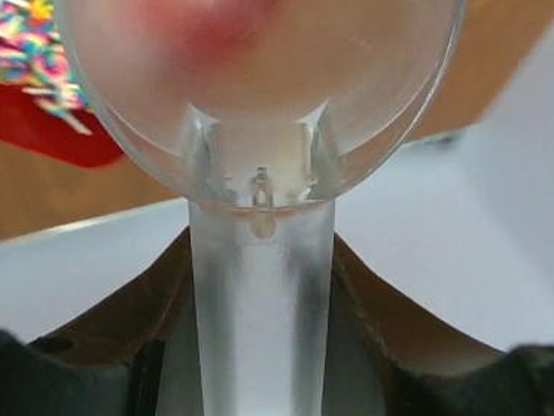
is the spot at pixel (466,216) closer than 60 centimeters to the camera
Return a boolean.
False
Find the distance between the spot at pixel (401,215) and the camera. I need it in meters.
0.734 meters.
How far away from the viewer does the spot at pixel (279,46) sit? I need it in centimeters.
I'd estimate 8.3 centimeters.
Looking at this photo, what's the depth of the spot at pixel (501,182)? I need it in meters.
Approximately 0.748 meters.
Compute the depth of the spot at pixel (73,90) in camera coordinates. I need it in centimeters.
36.5 centimeters from the camera.
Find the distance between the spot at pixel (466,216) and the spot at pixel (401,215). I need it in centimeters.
The distance is about 9.7 centimeters.
